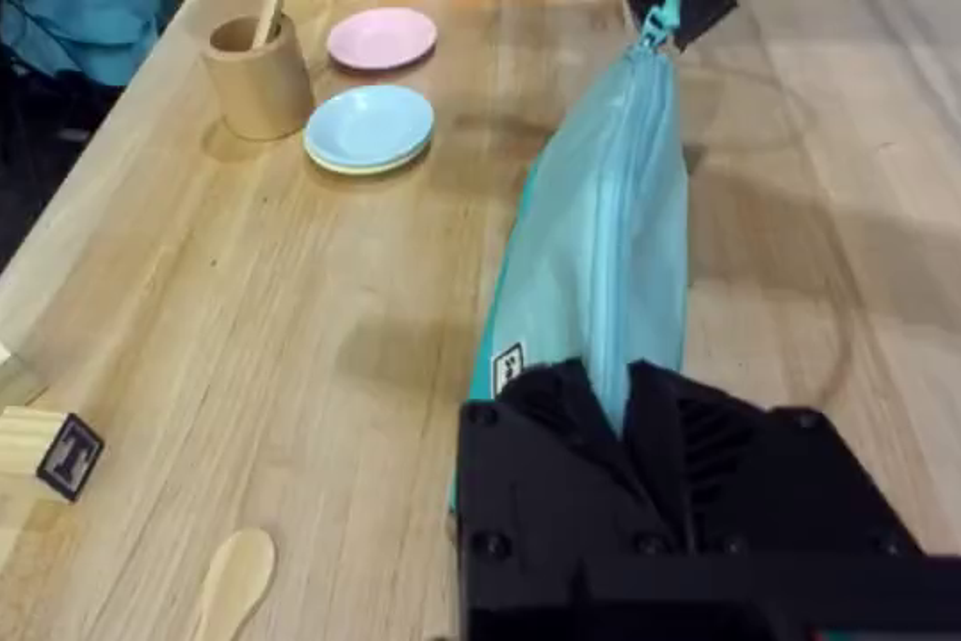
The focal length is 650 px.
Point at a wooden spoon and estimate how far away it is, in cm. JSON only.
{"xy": [241, 572], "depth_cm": 24.8}
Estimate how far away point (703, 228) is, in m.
0.342
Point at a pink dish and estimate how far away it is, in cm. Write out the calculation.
Location: (383, 36)
Opposite edges: (328, 38), (435, 38)
Apparent size = 435 − 328 = 107 px
Real size ≈ 7.8 cm
Distance = focal length × real size / apparent size = 650 × 7.8 / 107 = 47.4 cm
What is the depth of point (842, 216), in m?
0.341
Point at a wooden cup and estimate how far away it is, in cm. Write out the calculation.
Location: (260, 77)
Opposite edges: (215, 91), (304, 64)
Apparent size = √((304 − 215)² + (91 − 64)²) = 93 px
Real size ≈ 5.7 cm
Distance = focal length × real size / apparent size = 650 × 5.7 / 93 = 39.8 cm
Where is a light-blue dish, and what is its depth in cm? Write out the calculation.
Location: (371, 125)
Opposite edges: (308, 126), (431, 126)
Apparent size = 431 − 308 = 123 px
Real size ≈ 7.7 cm
Distance = focal length × real size / apparent size = 650 × 7.7 / 123 = 40.7 cm
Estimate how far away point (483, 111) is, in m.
0.421
